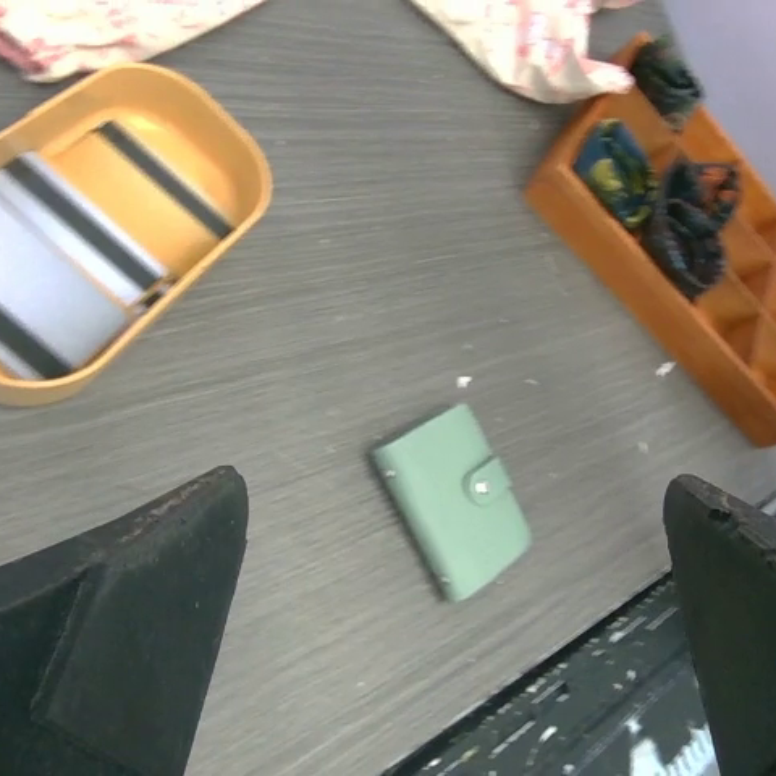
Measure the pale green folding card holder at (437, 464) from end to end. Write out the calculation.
Physical size ≈ 10.5 cm
Edge pixels: (417, 425), (497, 575)
Apparent size = √((497 − 417)² + (575 − 425)²) = 170 px
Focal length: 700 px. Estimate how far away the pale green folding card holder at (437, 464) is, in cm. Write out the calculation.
Depth = focal length × physical size ÷ apparent size = 700 × 10.5 ÷ 170 = 43.2 cm
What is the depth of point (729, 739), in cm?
11.0
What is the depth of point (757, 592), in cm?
9.9
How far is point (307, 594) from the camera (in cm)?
37.6
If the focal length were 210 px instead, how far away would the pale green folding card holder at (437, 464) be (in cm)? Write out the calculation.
Depth = focal length × physical size ÷ apparent size = 210 × 10.5 ÷ 170 = 13.0 cm
